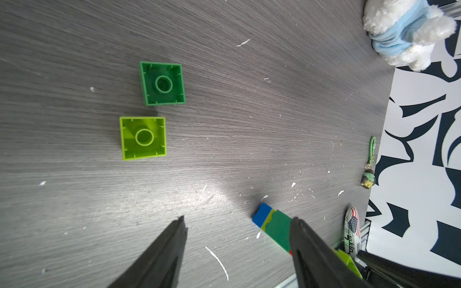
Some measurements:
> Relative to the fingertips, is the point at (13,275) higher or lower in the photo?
In the photo, the point at (13,275) appears lower than the fingertips.
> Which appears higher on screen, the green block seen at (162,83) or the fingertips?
In the picture, the green block seen at (162,83) appears higher than the fingertips.
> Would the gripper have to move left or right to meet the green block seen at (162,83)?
Left, that's it.
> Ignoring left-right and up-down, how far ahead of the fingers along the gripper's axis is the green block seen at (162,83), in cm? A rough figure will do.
8 cm forward.
